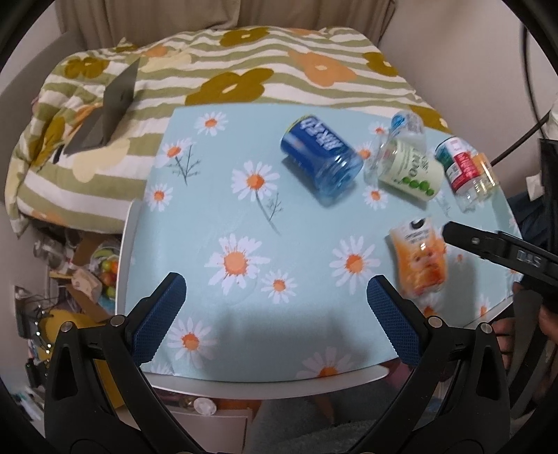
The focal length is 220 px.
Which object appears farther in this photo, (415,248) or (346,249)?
(346,249)

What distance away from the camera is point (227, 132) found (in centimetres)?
29.7

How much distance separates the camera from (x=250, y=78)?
0.628m

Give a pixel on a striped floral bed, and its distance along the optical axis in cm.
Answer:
(244,80), 62.6 cm

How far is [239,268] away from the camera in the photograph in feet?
0.720

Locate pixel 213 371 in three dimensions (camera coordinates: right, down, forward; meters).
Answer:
(-0.065, 0.160, 0.168)

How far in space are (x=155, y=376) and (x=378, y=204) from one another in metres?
0.342

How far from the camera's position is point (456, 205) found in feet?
0.932

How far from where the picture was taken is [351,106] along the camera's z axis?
547 mm

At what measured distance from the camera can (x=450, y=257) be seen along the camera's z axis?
0.242 metres

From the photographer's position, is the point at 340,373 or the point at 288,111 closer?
the point at 340,373

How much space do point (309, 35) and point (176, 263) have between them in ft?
4.280

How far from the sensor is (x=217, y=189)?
0.256 m

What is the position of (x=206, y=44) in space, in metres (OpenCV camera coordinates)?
(-0.356, -0.841, 0.783)

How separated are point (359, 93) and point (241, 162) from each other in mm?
654

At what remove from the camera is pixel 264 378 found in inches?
6.67

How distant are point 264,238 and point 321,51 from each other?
101.7 cm

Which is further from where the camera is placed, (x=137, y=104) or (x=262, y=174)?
(x=137, y=104)
